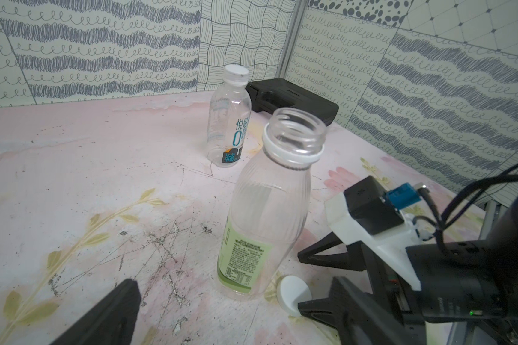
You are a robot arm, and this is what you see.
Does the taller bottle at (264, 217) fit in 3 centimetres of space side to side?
No
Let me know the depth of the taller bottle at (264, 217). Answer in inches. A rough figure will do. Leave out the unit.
6
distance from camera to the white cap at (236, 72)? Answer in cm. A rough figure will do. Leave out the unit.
31
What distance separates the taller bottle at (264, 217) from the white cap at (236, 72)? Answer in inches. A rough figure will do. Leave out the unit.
9
